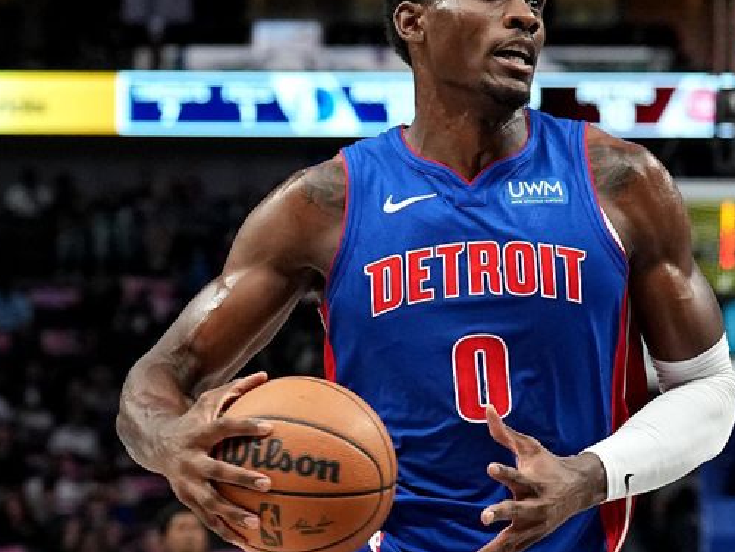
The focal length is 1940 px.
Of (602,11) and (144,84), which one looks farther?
(602,11)

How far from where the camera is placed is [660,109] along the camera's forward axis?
658 inches

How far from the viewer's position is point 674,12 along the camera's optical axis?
79.1ft

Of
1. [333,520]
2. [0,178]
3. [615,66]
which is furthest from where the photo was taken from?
[0,178]

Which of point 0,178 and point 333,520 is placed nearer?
point 333,520

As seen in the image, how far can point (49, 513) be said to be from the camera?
16675 mm

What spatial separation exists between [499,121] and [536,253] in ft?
1.02

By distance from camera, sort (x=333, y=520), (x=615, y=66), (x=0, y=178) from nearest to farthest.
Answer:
(x=333, y=520), (x=615, y=66), (x=0, y=178)

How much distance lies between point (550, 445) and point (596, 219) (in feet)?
1.44

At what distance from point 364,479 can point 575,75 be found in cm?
1355

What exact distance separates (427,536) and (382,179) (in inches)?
27.5

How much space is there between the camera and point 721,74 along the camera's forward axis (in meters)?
13.0

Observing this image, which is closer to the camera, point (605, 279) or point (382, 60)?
point (605, 279)

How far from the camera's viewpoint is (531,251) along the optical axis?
11.9 feet

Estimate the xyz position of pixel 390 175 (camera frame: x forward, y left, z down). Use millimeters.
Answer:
(3801, -46, -197)

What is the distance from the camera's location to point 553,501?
326cm

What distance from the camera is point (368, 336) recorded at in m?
3.68

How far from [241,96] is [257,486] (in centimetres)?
1406

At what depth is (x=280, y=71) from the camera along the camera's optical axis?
1708 centimetres

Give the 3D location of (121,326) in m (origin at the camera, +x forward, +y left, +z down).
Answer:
(19.05, 2.40, 0.49)

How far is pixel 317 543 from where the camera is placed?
337 cm

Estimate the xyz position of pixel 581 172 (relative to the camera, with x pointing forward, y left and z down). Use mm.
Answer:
(3772, -418, -202)

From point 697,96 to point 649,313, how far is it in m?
13.3
